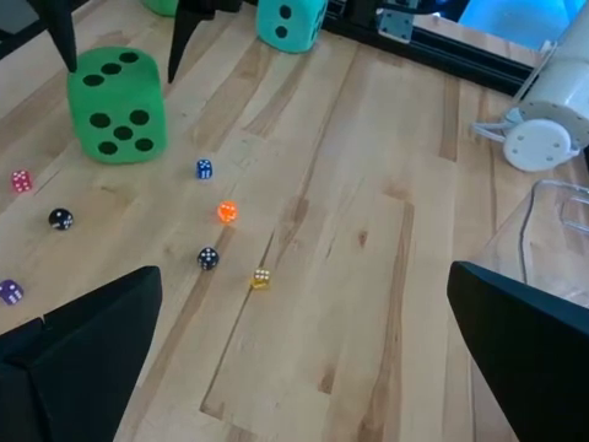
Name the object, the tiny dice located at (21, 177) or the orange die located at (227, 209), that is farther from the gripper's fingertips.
The tiny dice
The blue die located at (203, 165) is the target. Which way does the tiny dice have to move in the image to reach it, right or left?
Right
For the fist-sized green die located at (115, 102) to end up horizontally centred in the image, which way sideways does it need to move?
Right
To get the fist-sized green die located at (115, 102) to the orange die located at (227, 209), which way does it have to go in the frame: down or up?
Down
